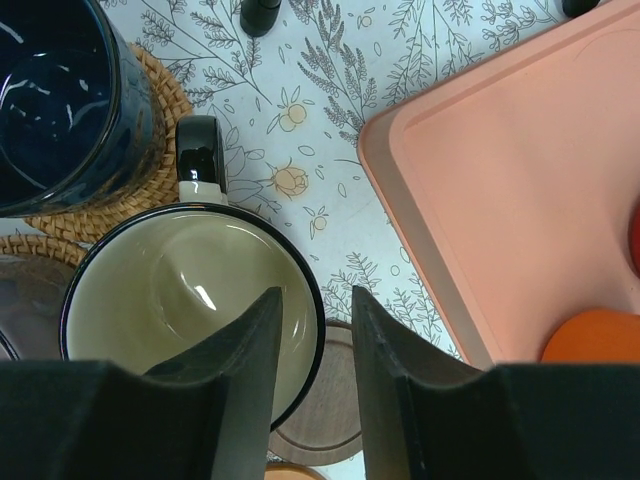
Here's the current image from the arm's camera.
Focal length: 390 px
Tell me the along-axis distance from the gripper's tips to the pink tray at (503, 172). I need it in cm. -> 10.2
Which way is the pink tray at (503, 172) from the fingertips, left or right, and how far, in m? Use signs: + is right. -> 0.110
